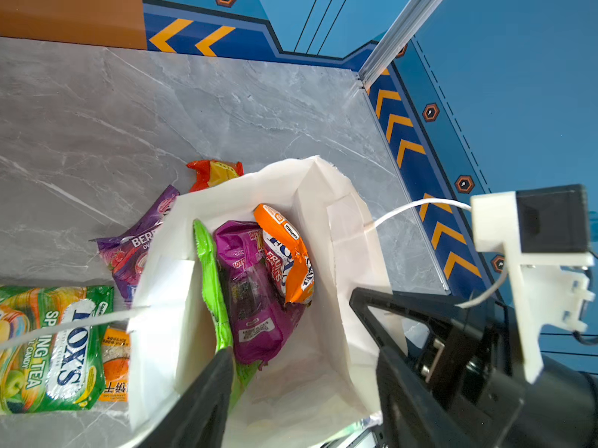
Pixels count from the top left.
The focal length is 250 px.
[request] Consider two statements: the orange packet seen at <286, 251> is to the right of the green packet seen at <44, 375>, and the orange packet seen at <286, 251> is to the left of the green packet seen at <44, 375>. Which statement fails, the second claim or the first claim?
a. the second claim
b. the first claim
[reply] a. the second claim
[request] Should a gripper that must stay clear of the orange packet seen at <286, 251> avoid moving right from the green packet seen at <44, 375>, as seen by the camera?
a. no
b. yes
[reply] b. yes
